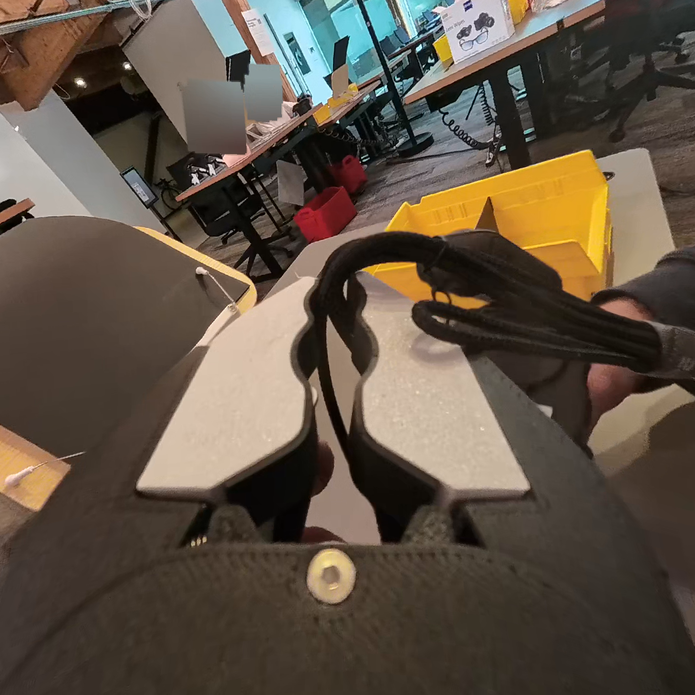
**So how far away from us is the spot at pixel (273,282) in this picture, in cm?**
299.4 centimetres

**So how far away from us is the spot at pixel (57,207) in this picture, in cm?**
395.1 centimetres

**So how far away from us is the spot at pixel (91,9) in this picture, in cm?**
387.8 centimetres

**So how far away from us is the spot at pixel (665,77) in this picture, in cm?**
197.5 centimetres

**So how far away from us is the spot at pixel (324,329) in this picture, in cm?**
12.3 centimetres

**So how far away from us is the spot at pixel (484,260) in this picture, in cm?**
11.2 centimetres

